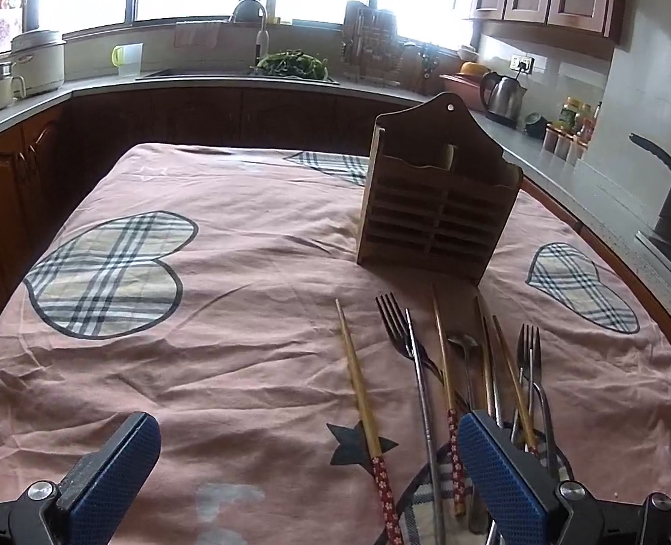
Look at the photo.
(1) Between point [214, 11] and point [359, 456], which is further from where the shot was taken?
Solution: Point [214, 11].
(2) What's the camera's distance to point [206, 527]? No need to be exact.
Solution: Roughly 15 cm.
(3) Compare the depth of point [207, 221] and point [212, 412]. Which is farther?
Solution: Point [207, 221].
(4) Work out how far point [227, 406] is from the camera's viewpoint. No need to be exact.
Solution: Roughly 21 cm.
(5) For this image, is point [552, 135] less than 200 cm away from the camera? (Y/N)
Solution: Y.
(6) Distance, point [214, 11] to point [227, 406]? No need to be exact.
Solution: Roughly 214 cm.
